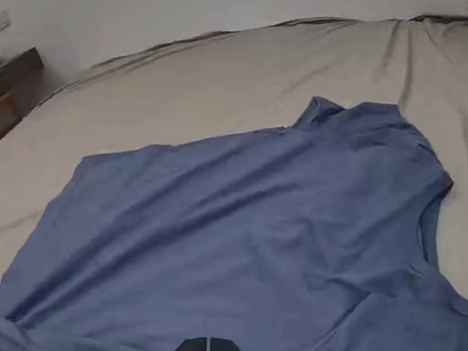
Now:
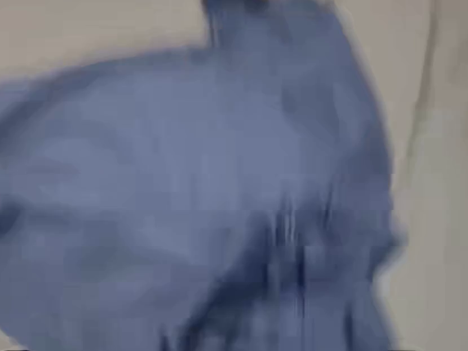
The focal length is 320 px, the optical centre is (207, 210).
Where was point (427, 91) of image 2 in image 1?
out of view
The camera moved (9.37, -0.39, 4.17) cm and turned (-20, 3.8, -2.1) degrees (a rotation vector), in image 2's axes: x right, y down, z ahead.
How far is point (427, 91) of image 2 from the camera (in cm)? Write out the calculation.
In image 1: out of view, so can't triangulate
Depth ≈ 28.3 cm
